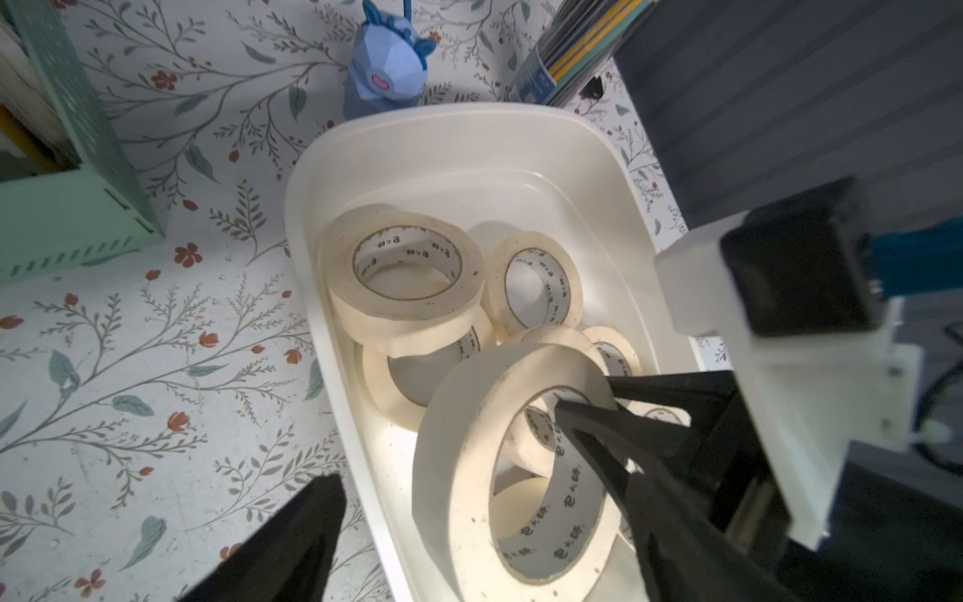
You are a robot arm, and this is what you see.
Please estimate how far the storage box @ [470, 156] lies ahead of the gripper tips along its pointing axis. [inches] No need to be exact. 12 in.
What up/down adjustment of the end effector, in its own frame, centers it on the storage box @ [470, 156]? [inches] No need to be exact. Up: 2 in.
